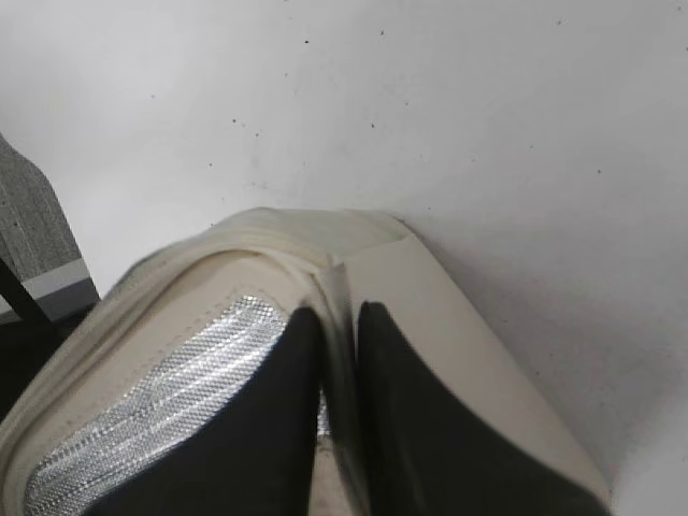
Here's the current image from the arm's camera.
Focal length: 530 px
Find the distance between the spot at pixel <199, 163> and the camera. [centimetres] Around 28.7 cm.
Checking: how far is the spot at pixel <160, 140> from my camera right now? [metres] 0.297 m, roughly.
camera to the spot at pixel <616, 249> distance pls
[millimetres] About 208 mm from the camera.
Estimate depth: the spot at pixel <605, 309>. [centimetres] Roughly 21.1 cm from the viewpoint.
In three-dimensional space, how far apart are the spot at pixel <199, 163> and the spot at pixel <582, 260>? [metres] approx 0.196 m
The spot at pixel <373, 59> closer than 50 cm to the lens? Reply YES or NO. YES
